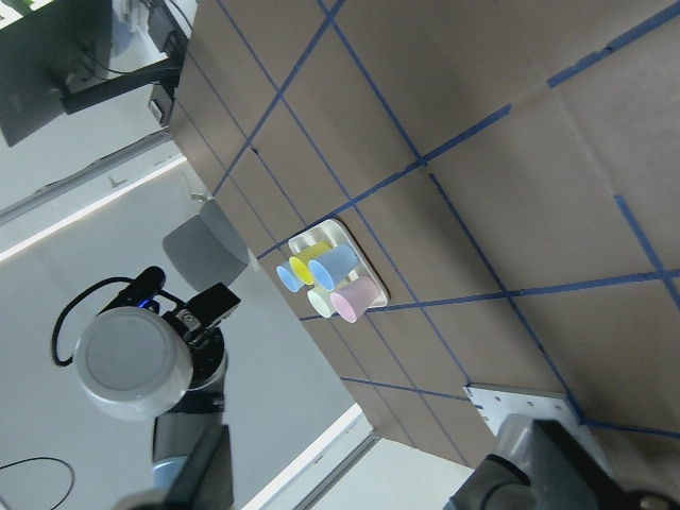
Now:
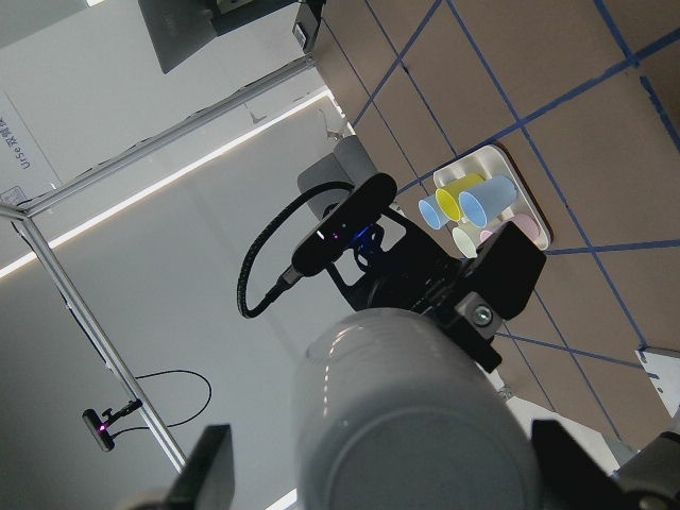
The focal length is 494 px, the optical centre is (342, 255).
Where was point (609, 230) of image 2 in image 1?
[429, 288]
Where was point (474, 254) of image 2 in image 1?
[328, 313]
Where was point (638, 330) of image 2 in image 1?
[463, 370]
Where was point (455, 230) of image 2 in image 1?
[310, 292]
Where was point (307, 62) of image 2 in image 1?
[164, 136]
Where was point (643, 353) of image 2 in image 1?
[468, 388]
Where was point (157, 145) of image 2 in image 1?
[3, 221]
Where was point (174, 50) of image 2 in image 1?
[20, 126]
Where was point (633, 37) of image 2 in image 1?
[421, 145]
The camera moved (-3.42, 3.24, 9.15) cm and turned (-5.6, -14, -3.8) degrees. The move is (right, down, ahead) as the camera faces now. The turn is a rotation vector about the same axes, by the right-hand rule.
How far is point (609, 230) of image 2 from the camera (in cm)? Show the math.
Same point in image 1: (429, 288)
Lens distortion: small
Corrected for the turn = (429, 288) rotated by (5.6, 14, 3.8) degrees = (560, 250)
Disparity in x = 560 - 609 = -49 px
Pixels from centre = 560 - 342 = 218 px
Depth = (focal length * move right - pixels from centre * move ahead) / disparity = (494 * (-3.42) - 218 * 9.15) / (-49) = (-1689.48 - 1994.7) / (-49) = -3684.18 / (-49) = 75.2 cm
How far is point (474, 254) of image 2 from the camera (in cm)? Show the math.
Same point in image 1: (328, 313)
Lens distortion: small
Corrected for the turn = (328, 313) rotated by (5.6, 14, 3.8) degrees = (448, 268)
Disparity in x = 448 - 474 = -26 px
Pixels from centre = 448 - 342 = 106 px
Depth = (focal length * move right - pixels from centre * move ahead) / disparity = (494 * (-3.42) - 106 * 9.15) / (-26) = (-1689.48 - 969.9) / (-26) = -2659.38 / (-26) = 102.3 cm
